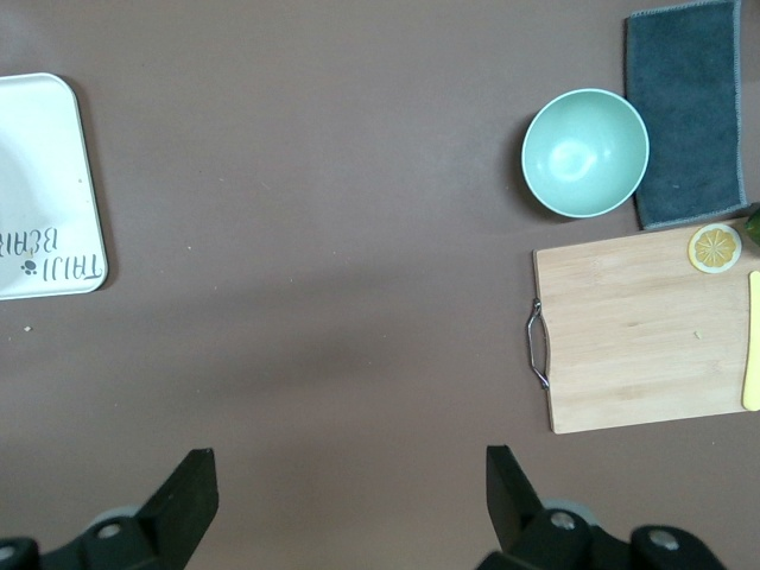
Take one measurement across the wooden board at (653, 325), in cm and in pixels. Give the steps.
True span: about 23.5 cm
Edges: (643, 232), (665, 419)
Apparent span = sqrt((665 - 643)^2 + (419 - 232)^2) = 188 px
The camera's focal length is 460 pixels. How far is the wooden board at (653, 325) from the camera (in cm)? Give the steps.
Distance from the camera = focal length * true span / apparent span = 460 * 23.5 / 188 = 57.5 cm
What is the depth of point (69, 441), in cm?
62.2
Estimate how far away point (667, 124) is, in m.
0.522
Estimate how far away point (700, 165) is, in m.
0.528
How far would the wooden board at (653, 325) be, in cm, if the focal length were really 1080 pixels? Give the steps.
Distance from the camera = focal length * true span / apparent span = 1080 * 23.5 / 188 = 135.0 cm
